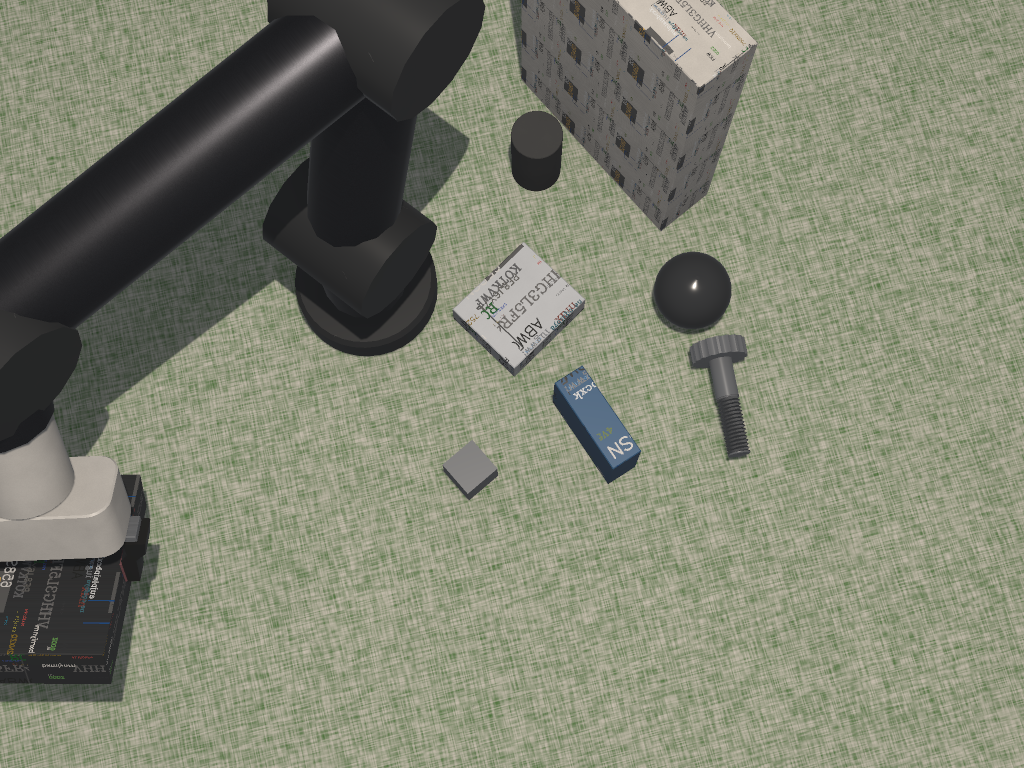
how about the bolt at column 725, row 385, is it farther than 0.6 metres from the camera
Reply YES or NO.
YES
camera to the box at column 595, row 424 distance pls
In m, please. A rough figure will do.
1.2
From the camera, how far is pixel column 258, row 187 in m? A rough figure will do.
1.3
